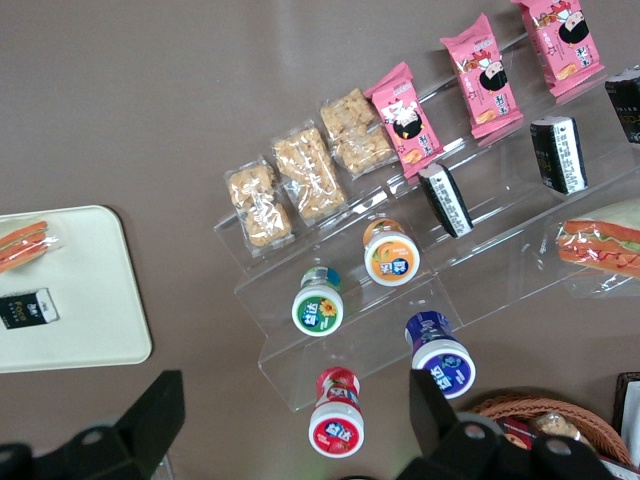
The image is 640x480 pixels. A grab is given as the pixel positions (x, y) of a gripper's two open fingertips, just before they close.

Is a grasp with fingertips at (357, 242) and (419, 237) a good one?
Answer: Yes

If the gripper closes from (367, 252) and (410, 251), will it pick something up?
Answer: No

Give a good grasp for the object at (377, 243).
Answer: [[356, 263], [423, 241]]

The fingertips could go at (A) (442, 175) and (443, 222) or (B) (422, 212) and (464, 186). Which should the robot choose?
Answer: B

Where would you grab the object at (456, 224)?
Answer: [[421, 209], [464, 188]]

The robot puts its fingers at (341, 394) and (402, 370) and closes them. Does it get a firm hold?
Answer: No

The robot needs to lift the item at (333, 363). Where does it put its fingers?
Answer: [[303, 423], [368, 399]]

